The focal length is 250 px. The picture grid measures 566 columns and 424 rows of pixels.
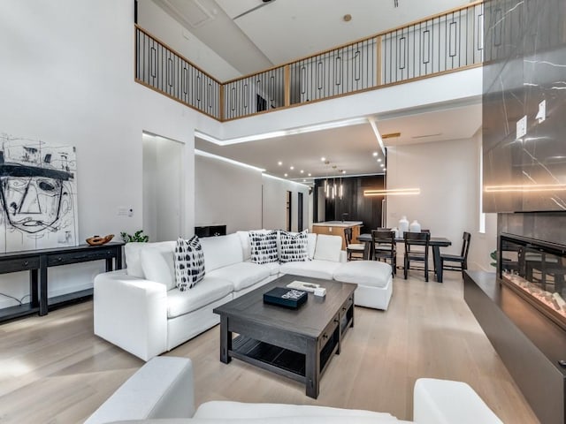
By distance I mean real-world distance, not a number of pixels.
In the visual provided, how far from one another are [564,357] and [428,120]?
155 inches

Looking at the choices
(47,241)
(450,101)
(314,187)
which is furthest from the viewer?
(314,187)

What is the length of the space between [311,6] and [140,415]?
653 cm

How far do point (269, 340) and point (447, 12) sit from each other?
4.99 meters

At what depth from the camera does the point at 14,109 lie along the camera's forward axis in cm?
288

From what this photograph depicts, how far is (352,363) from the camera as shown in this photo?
1.99m

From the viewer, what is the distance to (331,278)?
3.22m

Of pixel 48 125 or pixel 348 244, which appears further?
pixel 348 244

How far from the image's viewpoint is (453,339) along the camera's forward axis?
7.75 ft

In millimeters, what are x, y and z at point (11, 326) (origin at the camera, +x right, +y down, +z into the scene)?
(-2735, 1155, 2572)

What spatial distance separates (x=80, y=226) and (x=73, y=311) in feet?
3.60

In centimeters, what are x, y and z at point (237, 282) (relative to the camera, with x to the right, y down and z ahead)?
(-51, 78, 283)

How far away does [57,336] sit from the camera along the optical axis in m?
2.37

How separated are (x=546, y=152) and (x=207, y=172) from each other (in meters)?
6.49

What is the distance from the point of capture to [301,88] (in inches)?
252

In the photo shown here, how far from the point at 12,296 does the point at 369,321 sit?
4064mm

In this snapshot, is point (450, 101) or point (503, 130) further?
point (450, 101)

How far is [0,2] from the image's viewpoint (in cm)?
277

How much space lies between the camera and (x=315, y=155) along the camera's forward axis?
6.66 metres

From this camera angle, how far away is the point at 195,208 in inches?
259

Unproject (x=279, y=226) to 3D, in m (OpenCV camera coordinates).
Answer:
(-0.13, 0.63, 11.03)

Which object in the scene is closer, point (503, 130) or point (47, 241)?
point (503, 130)

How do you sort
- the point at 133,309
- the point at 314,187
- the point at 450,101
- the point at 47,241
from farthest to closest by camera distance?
the point at 314,187 > the point at 450,101 > the point at 47,241 > the point at 133,309
